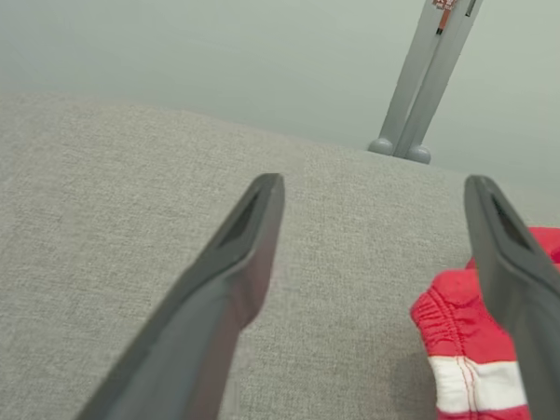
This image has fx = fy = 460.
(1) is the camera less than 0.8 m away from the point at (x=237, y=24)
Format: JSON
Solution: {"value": true}
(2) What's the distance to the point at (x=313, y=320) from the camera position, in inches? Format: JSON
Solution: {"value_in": 10}
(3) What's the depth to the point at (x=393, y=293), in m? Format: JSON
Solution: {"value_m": 0.28}
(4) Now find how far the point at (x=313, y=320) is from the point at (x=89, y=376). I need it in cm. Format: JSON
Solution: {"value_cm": 11}
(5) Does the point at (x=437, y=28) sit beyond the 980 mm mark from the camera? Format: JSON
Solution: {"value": false}
